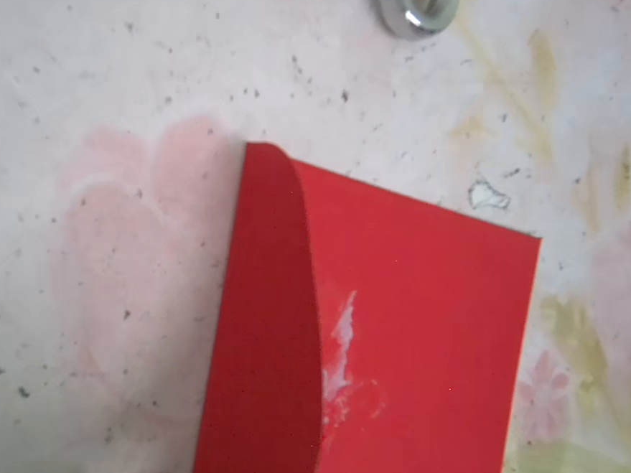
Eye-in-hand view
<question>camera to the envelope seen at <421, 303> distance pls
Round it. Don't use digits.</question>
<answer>Fifteen centimetres</answer>
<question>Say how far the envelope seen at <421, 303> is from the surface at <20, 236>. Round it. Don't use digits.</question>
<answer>Eleven centimetres</answer>
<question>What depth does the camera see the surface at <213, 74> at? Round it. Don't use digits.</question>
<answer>Eleven centimetres</answer>
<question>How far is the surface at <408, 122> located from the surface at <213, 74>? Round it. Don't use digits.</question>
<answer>Six centimetres</answer>
